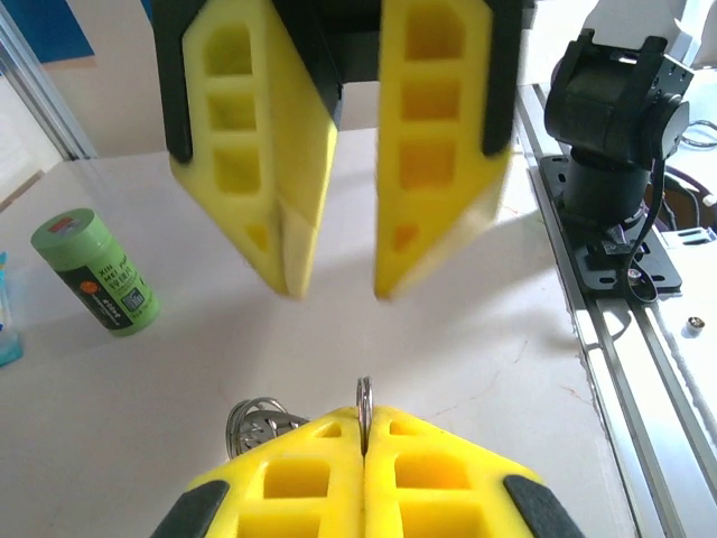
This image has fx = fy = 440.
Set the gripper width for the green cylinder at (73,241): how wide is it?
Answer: 5.1 centimetres
